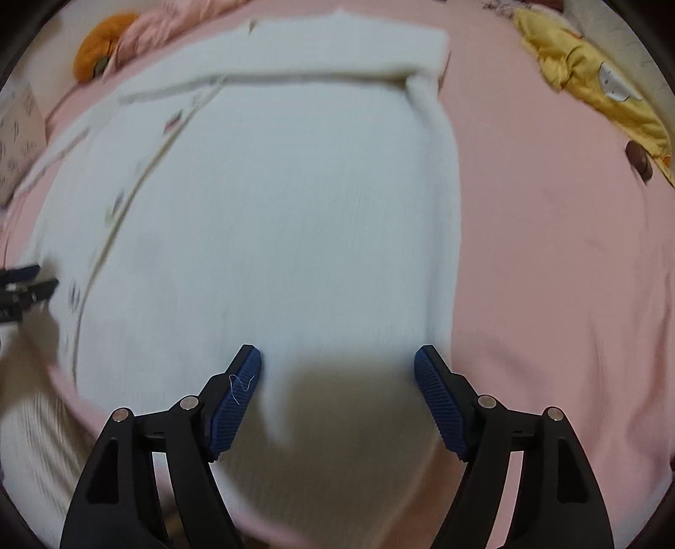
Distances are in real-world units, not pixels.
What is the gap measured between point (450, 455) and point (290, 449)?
81 mm

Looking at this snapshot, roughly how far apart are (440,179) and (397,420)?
0.436 feet

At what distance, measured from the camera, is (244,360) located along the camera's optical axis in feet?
0.337

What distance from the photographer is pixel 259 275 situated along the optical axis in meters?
0.133

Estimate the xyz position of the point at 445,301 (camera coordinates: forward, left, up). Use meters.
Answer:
(0.125, -0.057, -0.009)

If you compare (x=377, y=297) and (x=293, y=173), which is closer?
(x=377, y=297)

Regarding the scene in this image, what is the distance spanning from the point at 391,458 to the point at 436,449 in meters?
0.024

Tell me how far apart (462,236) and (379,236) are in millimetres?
52

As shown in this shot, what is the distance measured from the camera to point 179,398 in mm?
115

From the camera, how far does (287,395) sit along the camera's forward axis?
0.115 meters

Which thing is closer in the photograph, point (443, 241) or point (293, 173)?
point (443, 241)

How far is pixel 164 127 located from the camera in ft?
0.609

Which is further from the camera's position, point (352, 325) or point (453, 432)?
point (352, 325)

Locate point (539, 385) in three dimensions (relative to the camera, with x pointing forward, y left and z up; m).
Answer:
(0.109, -0.120, -0.060)

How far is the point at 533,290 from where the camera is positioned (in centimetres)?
12.5

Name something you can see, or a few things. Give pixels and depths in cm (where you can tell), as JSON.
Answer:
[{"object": "crumpled yellow garment", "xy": [591, 72]}, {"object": "orange cushion", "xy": [101, 42]}, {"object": "pink bed", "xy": [549, 254], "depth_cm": 13.1}]

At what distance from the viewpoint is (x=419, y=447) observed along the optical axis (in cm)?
10.5

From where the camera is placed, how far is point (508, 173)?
151mm
